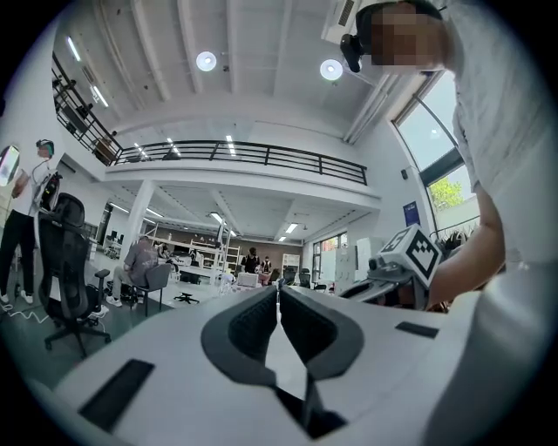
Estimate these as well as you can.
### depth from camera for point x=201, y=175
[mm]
I'd say 2306 millimeters.

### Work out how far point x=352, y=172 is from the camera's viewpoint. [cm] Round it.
The camera is 307 centimeters from point x=352, y=172.

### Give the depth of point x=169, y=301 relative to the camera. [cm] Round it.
Point x=169, y=301 sits about 207 centimeters away.

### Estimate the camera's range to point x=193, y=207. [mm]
Depth: 4321 millimeters.

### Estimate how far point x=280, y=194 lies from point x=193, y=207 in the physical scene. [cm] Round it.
Approximately 359 centimeters.

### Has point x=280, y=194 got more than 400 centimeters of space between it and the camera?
No.

